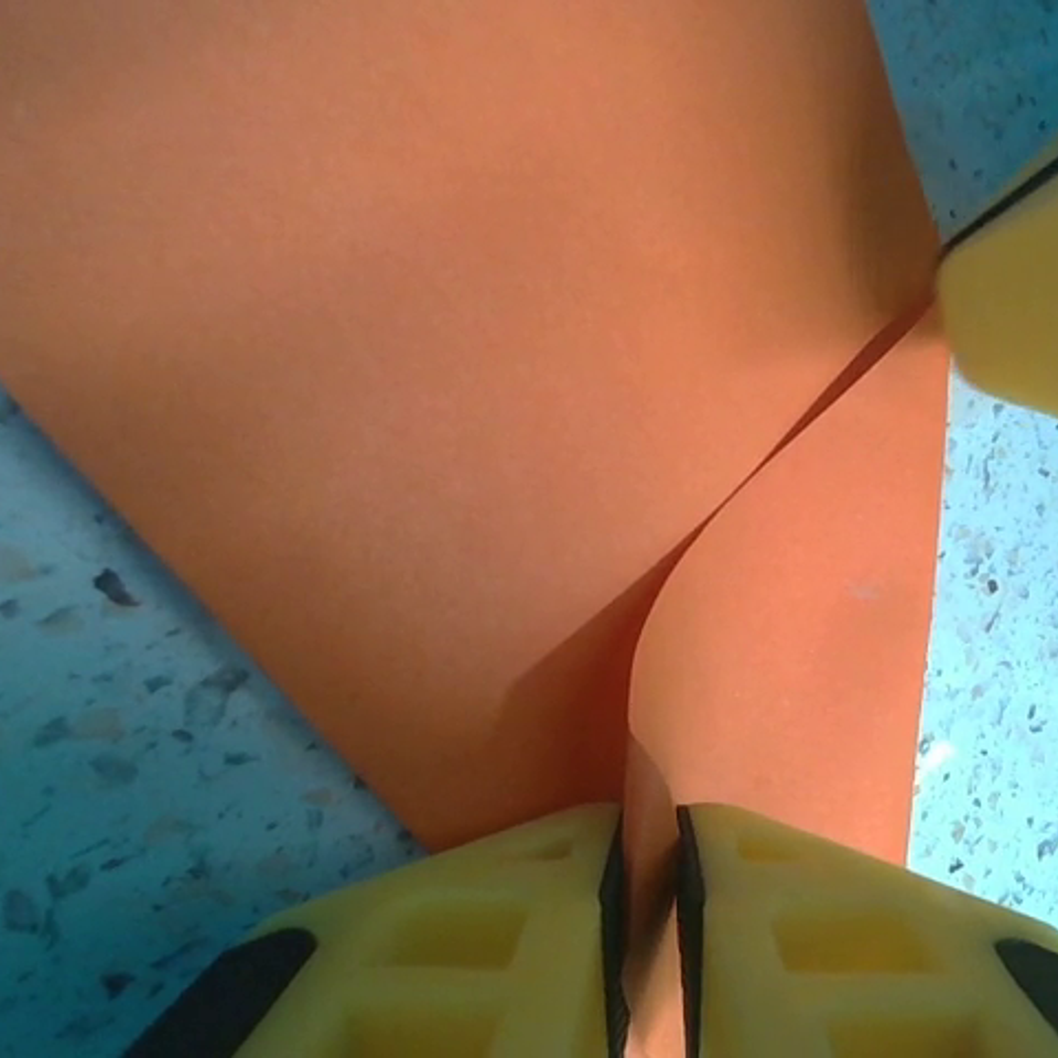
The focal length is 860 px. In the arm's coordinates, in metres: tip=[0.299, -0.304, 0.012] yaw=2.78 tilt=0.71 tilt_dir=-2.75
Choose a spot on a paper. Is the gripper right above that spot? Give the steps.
Paper: pixel (417, 309)
Spot straight below the gripper: (653, 843)
Offset right in the image: about -0.026 m
Offset up in the image: about 0.054 m
Image right, in the arm's axes = (cos(yaw), sin(yaw)) = (cos(2.78), sin(2.78)) = (-0.935, 0.354)
Image up, in the arm's axes = (-sin(yaw), cos(yaw)) = (-0.354, -0.935)
Move = offset right * image right + offset up * image up = -0.026 * (-0.935, 0.354) + 0.054 * (-0.354, -0.935) = (0.005, -0.060) m
Goal = tip + move = (0.299, -0.304) + (0.005, -0.060) = (0.304, -0.364) m
Distance to move = sqrt(0.005^2 + (-0.060)^2) = 0.060 m
Lined up (within 0.02 m)? 0.060 >= 0.02, so no
